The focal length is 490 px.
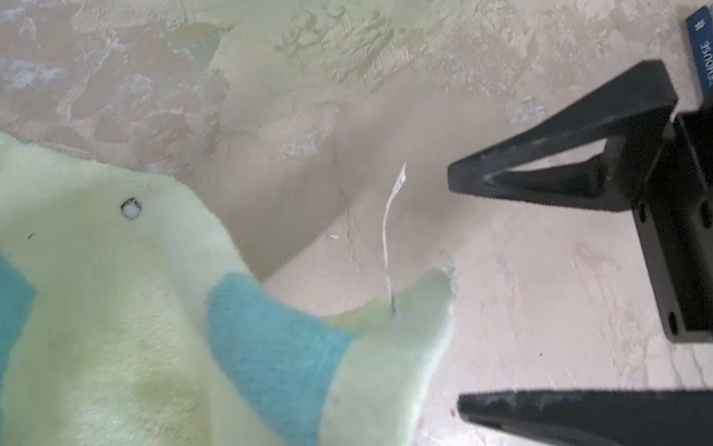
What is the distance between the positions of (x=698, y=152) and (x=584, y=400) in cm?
8.8

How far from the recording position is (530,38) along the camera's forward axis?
0.330 metres

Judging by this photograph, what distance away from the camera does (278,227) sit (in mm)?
258

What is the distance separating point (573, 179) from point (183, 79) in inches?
7.81

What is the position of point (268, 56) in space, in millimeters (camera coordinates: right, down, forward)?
(-50, -90, 272)

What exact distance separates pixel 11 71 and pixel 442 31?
237mm

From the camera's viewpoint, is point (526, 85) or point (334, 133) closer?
point (334, 133)

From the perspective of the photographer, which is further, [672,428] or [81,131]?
[81,131]

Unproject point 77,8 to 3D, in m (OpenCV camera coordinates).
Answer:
(-0.142, -0.104, 0.248)

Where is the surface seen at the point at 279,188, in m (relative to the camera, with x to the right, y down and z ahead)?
(-0.040, -0.018, 0.261)

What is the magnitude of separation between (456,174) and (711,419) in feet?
0.326

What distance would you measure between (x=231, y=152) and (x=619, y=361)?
0.256 meters

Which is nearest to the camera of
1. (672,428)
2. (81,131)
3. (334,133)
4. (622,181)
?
(672,428)

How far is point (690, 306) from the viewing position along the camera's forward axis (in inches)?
6.33

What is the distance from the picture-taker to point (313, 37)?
28.3 centimetres

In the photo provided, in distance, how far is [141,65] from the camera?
253mm

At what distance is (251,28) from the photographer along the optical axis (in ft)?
0.893

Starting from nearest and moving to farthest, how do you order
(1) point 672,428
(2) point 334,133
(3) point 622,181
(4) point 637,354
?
(1) point 672,428 < (3) point 622,181 < (2) point 334,133 < (4) point 637,354

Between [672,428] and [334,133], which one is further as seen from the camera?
[334,133]

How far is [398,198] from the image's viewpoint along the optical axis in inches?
10.99

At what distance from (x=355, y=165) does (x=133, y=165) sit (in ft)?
0.365

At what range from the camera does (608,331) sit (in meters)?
0.303

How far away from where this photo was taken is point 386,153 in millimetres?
282
